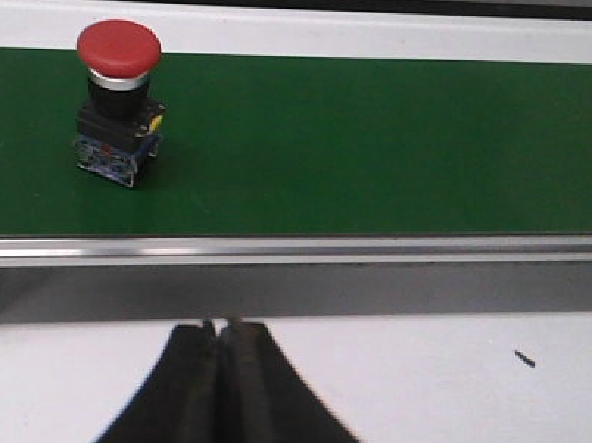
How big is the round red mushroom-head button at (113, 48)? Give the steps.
Physical size: about 3.6 cm
Opposite edges: (77, 48), (159, 48)
Apparent size = 159 - 77 = 82 px
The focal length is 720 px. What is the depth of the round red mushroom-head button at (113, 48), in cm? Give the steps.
Distance = focal length * physical size / apparent size = 720 * 3.6 / 82 = 31.6 cm
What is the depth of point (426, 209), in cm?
37.6
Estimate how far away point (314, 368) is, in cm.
38.5
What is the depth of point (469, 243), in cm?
37.1
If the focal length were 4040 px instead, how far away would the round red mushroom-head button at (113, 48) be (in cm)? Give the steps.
Distance = focal length * physical size / apparent size = 4040 * 3.6 / 82 = 177.4 cm
